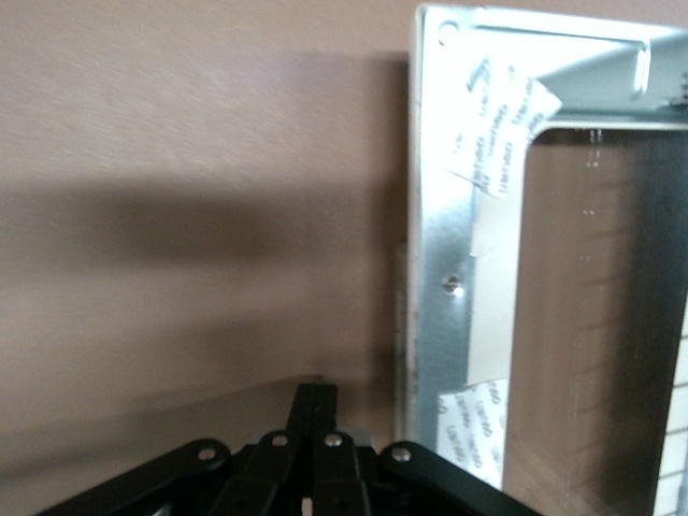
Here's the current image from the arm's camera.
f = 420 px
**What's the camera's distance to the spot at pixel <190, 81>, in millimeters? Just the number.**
132

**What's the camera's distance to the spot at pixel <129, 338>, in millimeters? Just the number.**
140

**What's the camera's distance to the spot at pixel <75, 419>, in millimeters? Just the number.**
139

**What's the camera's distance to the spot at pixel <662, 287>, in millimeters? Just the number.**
214

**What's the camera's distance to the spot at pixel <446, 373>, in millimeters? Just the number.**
141

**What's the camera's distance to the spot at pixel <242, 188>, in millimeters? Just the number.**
143

